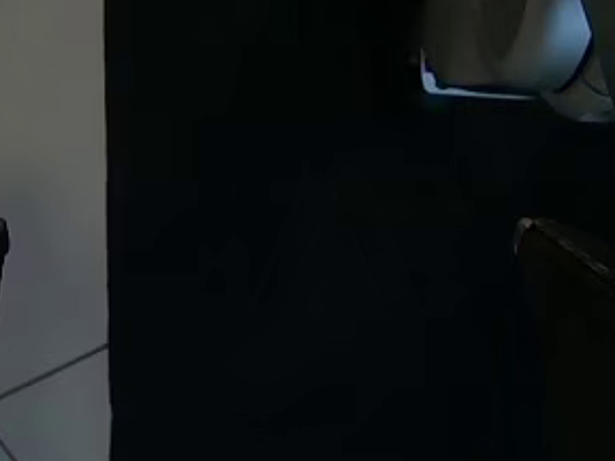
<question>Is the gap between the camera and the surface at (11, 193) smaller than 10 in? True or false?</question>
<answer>false</answer>
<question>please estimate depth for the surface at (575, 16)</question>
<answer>approximately 226 mm</answer>
